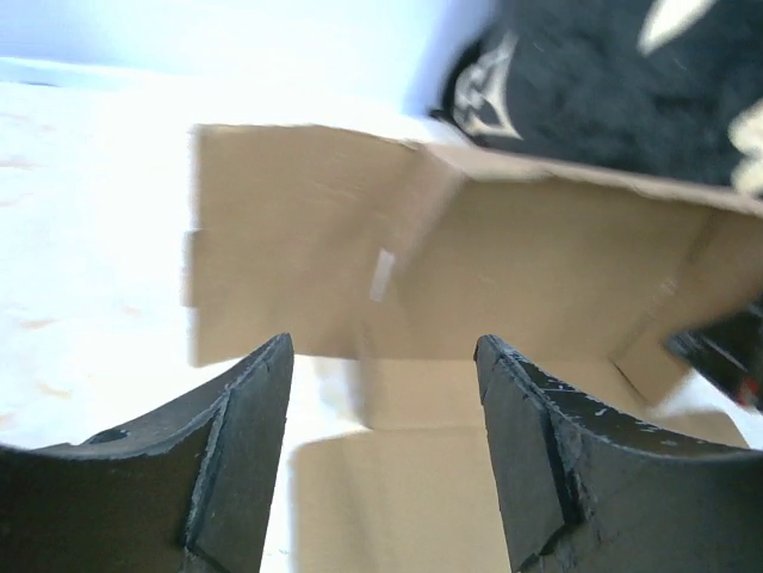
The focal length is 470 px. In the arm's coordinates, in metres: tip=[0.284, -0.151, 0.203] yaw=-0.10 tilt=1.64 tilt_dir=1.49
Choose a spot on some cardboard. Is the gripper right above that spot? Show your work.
Cardboard: pixel (388, 251)
Spot straight below the gripper: (311, 529)
Error right in the picture ≈ 0.020 m
Error up in the picture ≈ 0.145 m
Picture right, in the arm's axes = (cos(yaw), sin(yaw)) = (cos(-0.10), sin(-0.10)) = (0.995, -0.100)
Picture up, in the arm's axes = (-sin(yaw), cos(yaw)) = (0.100, 0.995)
Move = error right × picture right + error up × picture up = 0.020 × (0.995, -0.100) + 0.145 × (0.100, 0.995) = (0.034, 0.142) m
Target = tip + move = (0.284, -0.151) + (0.034, 0.142) = (0.318, -0.009) m
Distance to move = √(0.034² + 0.142²) = 0.146 m
Lined up (within 0.02 m)? 0.146 ≥ 0.02, so no
